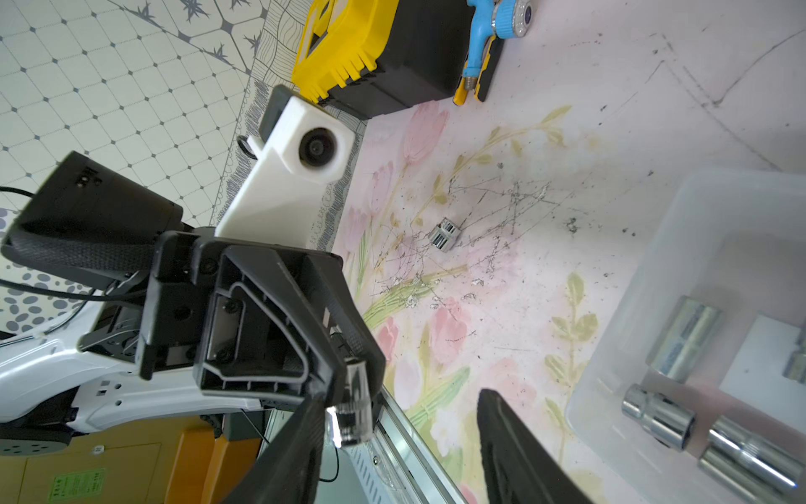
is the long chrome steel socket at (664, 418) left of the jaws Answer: No.
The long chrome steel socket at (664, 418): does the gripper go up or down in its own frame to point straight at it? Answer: down
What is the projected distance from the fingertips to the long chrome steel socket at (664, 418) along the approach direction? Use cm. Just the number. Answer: 4.3
